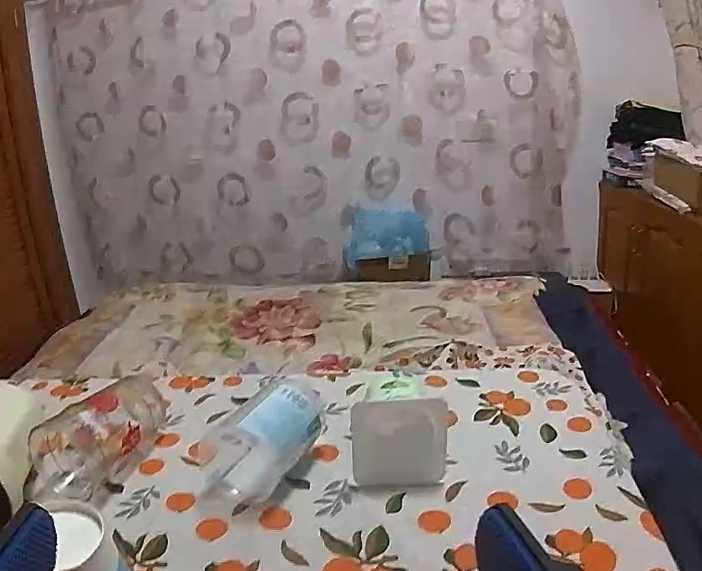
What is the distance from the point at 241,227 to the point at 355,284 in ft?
2.82

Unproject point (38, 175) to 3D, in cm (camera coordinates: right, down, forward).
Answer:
(-117.3, -47.4, 170.0)

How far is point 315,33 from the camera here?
1.98m

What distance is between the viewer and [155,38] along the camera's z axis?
6.447 ft

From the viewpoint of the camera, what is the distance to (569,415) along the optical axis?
389 mm

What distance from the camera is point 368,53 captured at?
6.566 ft

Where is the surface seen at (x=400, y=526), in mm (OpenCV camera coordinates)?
(34, 143, 287)

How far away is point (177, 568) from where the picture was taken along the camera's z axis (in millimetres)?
254

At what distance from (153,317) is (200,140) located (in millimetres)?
1056

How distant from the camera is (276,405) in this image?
0.33 m

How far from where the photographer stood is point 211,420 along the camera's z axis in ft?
1.35

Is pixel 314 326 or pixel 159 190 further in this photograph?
pixel 159 190

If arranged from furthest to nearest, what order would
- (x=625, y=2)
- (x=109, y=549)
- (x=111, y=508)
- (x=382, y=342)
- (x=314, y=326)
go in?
(x=625, y=2) > (x=314, y=326) > (x=382, y=342) > (x=111, y=508) > (x=109, y=549)

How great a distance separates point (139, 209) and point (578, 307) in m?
1.85

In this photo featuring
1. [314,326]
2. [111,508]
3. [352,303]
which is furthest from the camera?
[352,303]

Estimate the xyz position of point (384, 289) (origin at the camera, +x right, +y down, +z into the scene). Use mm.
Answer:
(100, 11, 1527)

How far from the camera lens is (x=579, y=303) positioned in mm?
1337

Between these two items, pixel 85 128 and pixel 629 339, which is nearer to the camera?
pixel 629 339

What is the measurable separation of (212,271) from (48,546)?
2.27 meters

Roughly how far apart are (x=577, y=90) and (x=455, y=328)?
1414mm

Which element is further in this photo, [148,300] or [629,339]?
[629,339]

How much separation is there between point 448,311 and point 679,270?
0.89m

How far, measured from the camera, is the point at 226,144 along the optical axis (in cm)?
212.3
